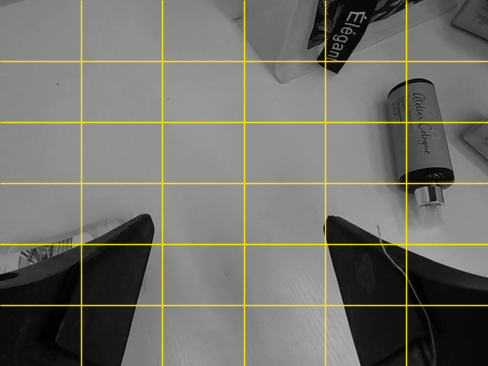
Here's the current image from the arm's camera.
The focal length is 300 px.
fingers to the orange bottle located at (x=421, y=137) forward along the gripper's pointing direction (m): 0.18
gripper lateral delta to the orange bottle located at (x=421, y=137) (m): right 0.20
